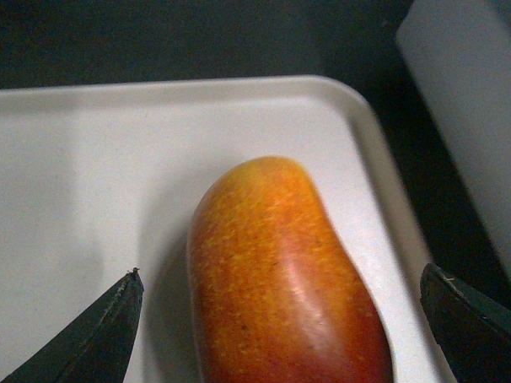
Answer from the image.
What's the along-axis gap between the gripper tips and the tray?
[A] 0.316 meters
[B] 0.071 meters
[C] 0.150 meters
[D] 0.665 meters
B
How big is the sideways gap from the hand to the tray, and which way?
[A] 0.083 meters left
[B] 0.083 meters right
A
